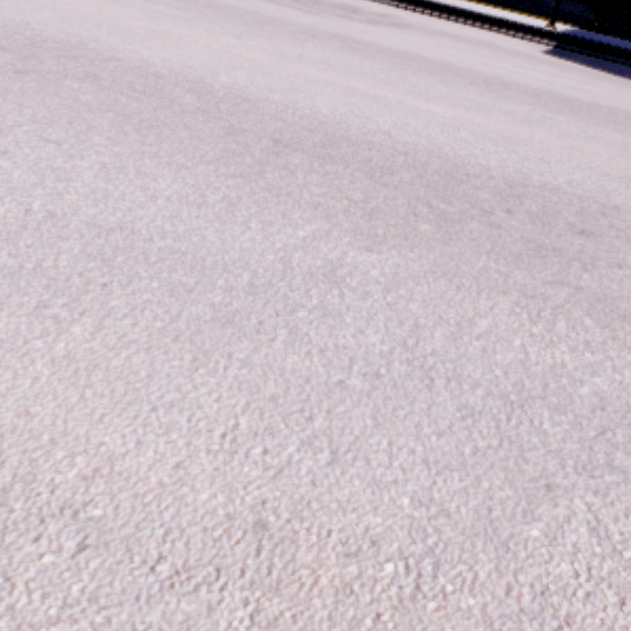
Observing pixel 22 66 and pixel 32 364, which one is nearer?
pixel 32 364

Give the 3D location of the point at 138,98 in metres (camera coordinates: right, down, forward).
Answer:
(-0.83, -1.05, 3.30)

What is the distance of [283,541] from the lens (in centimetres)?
111

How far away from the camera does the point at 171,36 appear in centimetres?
500

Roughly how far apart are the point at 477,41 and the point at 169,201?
9114 millimetres

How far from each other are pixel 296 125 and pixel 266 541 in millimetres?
2616

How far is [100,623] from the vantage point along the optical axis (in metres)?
0.97

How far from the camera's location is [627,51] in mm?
11754

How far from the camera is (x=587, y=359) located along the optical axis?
5.69 feet

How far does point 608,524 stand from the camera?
1.22 meters

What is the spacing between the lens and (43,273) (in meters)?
1.73

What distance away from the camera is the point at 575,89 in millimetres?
6850

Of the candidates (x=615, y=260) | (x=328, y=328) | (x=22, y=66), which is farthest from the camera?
(x=22, y=66)

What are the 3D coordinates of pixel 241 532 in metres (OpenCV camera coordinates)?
(-0.10, 0.33, 1.12)

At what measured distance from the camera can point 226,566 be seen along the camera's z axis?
3.48 ft

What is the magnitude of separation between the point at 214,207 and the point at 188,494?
1264 mm

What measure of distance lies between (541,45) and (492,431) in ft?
40.7

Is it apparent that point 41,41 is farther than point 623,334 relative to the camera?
Yes

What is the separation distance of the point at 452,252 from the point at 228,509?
4.43 ft

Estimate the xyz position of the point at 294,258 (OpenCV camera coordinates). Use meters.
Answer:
(-0.05, -0.18, 2.01)

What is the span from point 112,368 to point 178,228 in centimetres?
72

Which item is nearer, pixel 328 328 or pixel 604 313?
pixel 328 328

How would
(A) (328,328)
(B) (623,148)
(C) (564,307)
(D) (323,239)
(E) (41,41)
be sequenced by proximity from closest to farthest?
(A) (328,328), (C) (564,307), (D) (323,239), (E) (41,41), (B) (623,148)
